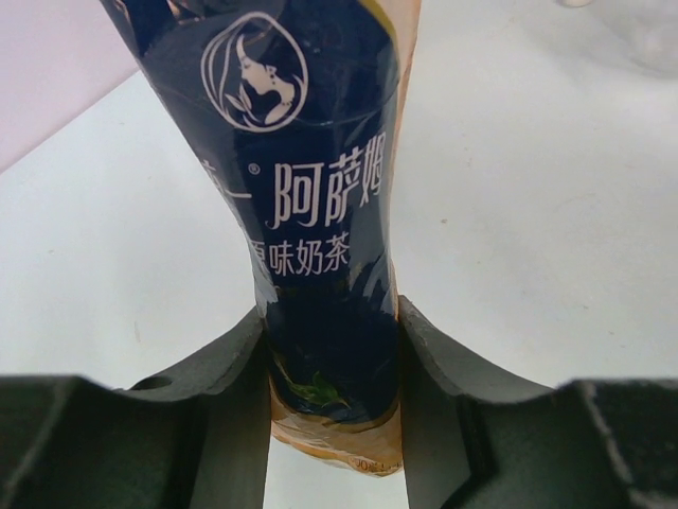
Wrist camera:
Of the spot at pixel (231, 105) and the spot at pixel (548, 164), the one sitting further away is the spot at pixel (548, 164).
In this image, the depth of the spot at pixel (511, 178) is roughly 34.4 centimeters.
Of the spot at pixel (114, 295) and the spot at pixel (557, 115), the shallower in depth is the spot at pixel (557, 115).
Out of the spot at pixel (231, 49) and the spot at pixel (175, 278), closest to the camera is the spot at pixel (231, 49).
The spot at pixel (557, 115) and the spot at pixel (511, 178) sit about 6.8 centimeters from each other.
